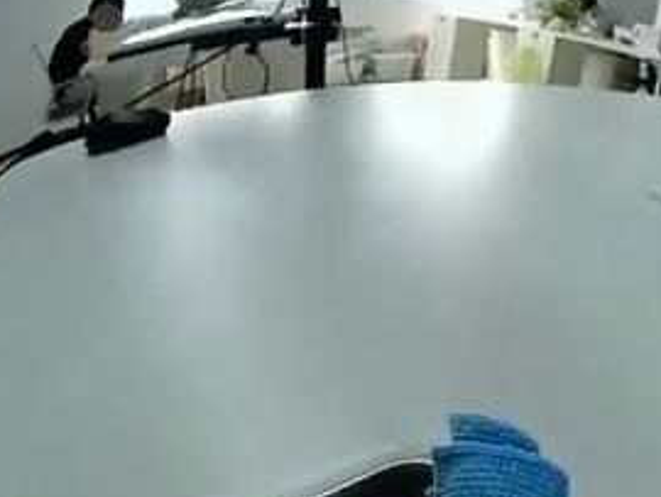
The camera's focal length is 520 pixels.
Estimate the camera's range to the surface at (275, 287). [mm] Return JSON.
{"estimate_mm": 259}

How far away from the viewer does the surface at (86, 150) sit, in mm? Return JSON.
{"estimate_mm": 554}

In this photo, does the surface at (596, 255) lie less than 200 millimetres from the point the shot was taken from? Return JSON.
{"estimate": false}

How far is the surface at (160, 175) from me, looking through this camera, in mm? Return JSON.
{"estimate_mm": 436}

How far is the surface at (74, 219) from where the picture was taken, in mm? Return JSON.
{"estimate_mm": 374}

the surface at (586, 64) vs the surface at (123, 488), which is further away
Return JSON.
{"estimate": "surface at (586, 64)"}

